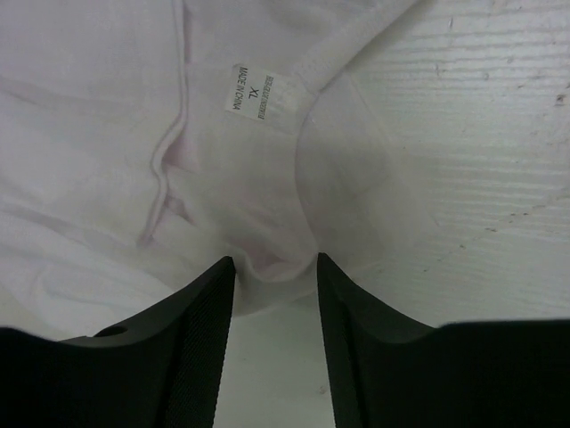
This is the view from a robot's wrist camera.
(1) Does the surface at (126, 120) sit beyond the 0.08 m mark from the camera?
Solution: yes
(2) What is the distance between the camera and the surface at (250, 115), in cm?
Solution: approx. 14.5 cm
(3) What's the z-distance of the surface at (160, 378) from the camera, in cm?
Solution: approx. 6.4 cm
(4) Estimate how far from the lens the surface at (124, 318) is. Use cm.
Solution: approx. 19.0 cm
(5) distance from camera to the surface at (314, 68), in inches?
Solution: approx. 5.3 in
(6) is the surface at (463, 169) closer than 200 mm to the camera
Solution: yes
